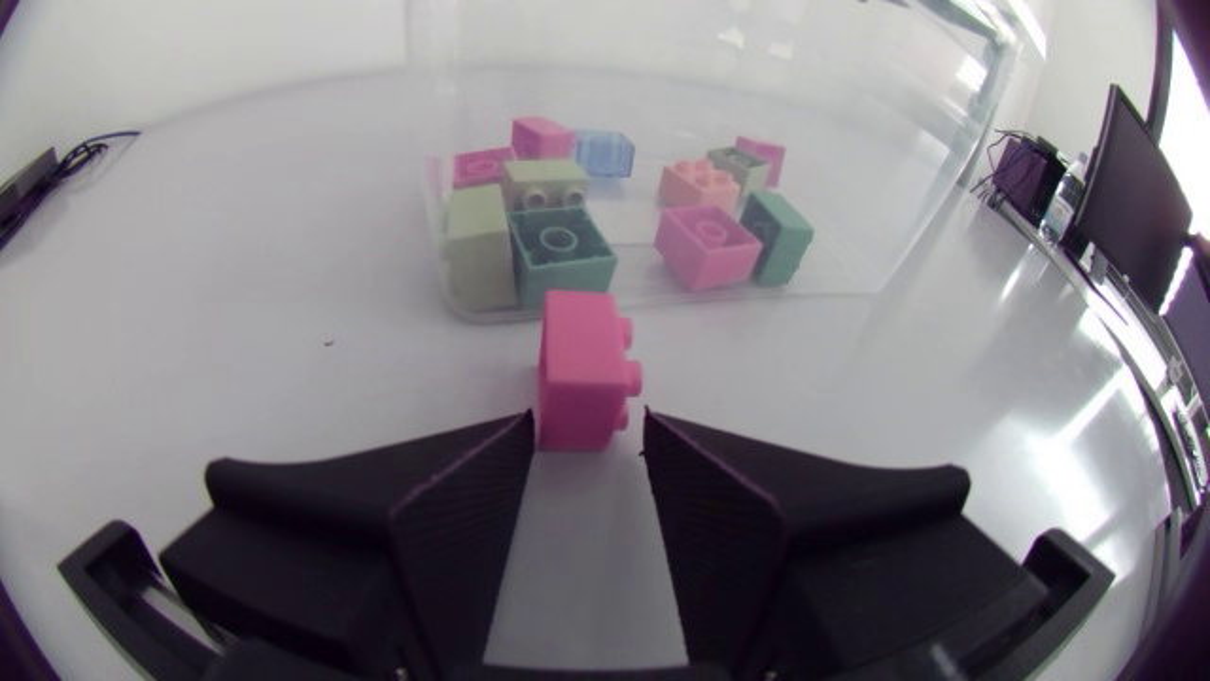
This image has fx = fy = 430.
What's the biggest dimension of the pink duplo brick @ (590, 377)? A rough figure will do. 0.04 m
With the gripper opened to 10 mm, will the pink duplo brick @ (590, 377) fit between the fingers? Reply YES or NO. NO
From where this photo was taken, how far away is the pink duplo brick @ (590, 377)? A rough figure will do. 0.09 m
